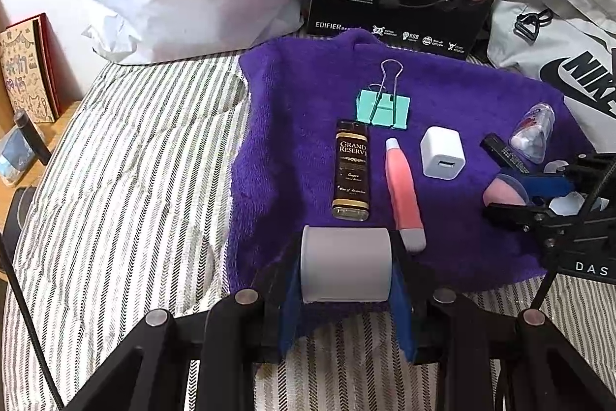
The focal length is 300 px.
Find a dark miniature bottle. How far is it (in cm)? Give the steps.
Position in the image: (352, 176)
Endpoints: (334, 170), (368, 172)
Apparent span = sqrt((368 - 334)**2 + (172 - 170)**2) = 34 px
Actual span ~ 2.2 cm
Depth = focal length * actual span / apparent span = 300 * 2.2 / 34 = 19.4 cm
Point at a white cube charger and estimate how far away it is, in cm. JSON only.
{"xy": [441, 159], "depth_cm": 20.3}
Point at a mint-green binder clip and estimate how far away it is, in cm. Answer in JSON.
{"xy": [384, 109], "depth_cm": 23.6}
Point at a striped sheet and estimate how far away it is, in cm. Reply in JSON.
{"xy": [141, 165], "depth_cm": 18.4}
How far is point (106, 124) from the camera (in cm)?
19.7
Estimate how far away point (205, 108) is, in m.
0.228
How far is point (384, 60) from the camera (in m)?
0.261
